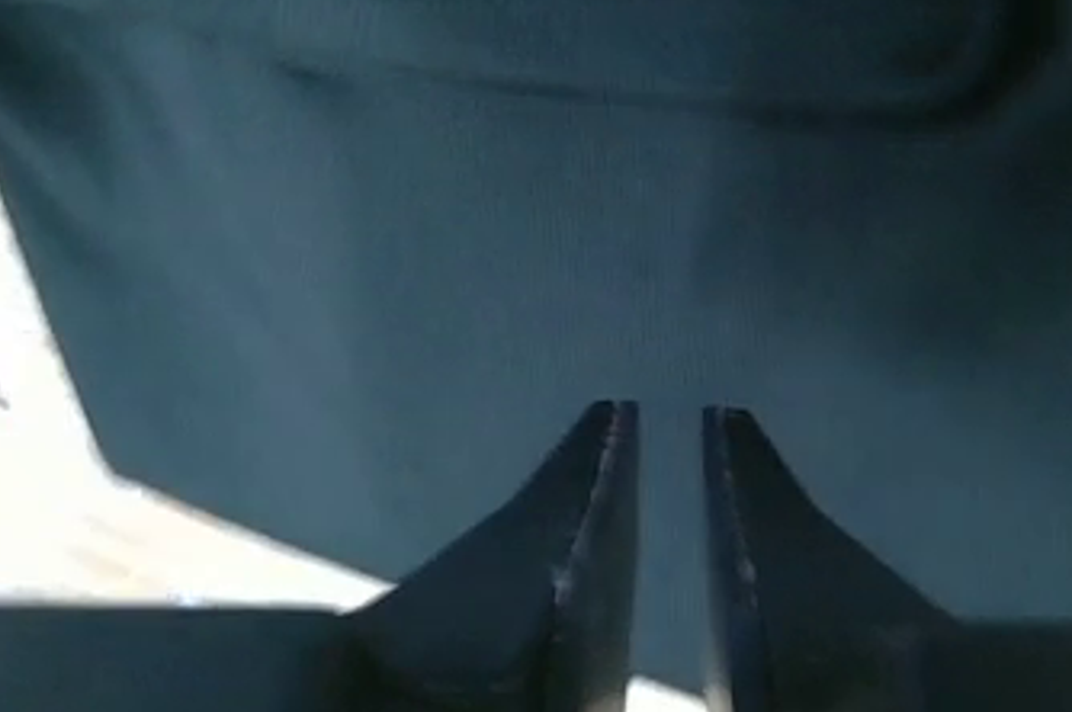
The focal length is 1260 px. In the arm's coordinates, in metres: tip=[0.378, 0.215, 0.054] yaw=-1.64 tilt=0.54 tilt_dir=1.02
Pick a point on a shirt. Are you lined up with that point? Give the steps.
Shirt: pixel (617, 155)
Where the gripper would land: (762, 305)
Offset right in the picture ≈ -0.023 m
Offset up in the picture ≈ 0.016 m
Picture right, in the arm's axes = (cos(yaw), sin(yaw)) = (cos(-1.64), sin(-1.64)) = (-0.069, -0.998)
Picture up, in the arm's axes = (-sin(yaw), cos(yaw)) = (0.998, -0.069)
Move = offset right × picture right + offset up × picture up = -0.023 × (-0.069, -0.998) + 0.016 × (0.998, -0.069) = (0.018, 0.022) m
New position = tip + move = (0.378, 0.215) + (0.018, 0.022) = (0.396, 0.237) m
Distance to move = √(0.018² + 0.022²) = 0.028 m
Lined up (within 0.02 m)? 0.028 ≥ 0.02, so no
